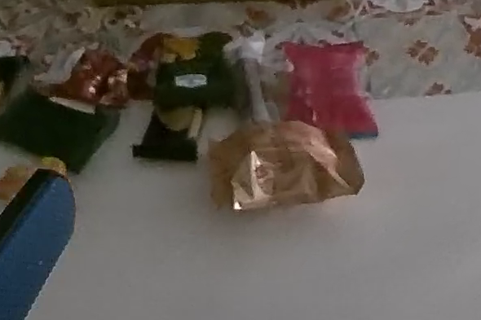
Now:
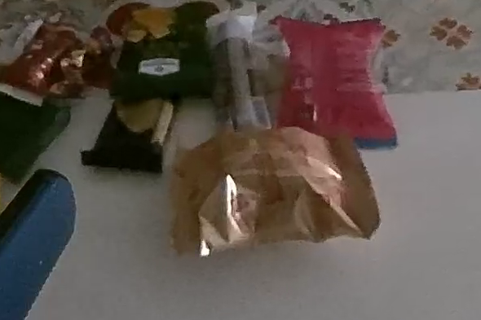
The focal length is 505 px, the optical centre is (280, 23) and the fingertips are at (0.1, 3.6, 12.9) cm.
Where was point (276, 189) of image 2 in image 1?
[289, 161]
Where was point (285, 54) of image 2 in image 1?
[289, 70]
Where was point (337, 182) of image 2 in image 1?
[333, 158]
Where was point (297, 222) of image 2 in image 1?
[304, 187]
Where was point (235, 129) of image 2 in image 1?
[254, 124]
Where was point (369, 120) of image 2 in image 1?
[356, 118]
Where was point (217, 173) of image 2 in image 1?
[243, 152]
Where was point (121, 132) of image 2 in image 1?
[163, 131]
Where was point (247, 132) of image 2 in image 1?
[263, 125]
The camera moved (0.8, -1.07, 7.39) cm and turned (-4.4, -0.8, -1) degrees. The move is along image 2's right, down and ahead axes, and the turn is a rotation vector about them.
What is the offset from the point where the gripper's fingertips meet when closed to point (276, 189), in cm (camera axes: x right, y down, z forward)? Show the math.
Match in image 1: (289, 161)
Lens distortion: small
Corrected for the turn = (289, 161) rotated by (4.4, 0.8, 1) degrees = (294, 120)
Disparity in y = 120 − 189 = -69 px
Pixels from centre = 120 − 23 = 97 px
Depth = (focal length × move down − pixels from centre × move ahead) ÷ disparity = (505 × (-1.07) − 97 × 7.39) ÷ (-69) = (-540.35 − 716.83) ÷ (-69) = -1257.18 ÷ (-69) = 18.2 cm
Right of the camera ≈ -0.2 cm
Down from the camera ≈ 6.3 cm
From the fingertips = (right, down, depth) − fingertips = (-0.2, 6.3, 18.2) − (0.1, 3.6, 12.9) = (-0.3, 2.7, 5.3) cm
If I closed now, would that point be between the fingertips? no
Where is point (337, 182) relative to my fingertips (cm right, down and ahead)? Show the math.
Match in image 1: (333, 158)
Lens distortion: small
Corrected for the turn = (333, 158) rotated by (4.4, 0.8, 1) degrees = (337, 118)
Disparity in y = 118 − 182 = -64 px
Pixels from centre = 118 − 23 = 95 px
Depth = (focal length × move down − pixels from centre × move ahead) ÷ disparity = (505 × (-1.07) − 95 × 7.39) ÷ (-64) = (-540.35 − 702.05) ÷ (-64) = -1242.4 ÷ (-64) = 19.4 cm
Right of the camera ≈ 2.3 cm
Down from the camera ≈ 6.4 cm
From the fingertips = (right, down, depth) − fingertips = (2.3, 6.4, 19.4) − (0.1, 3.6, 12.9) = (2.2, 2.8, 6.5) cm
If I closed now, would that point be between the fingertips? no
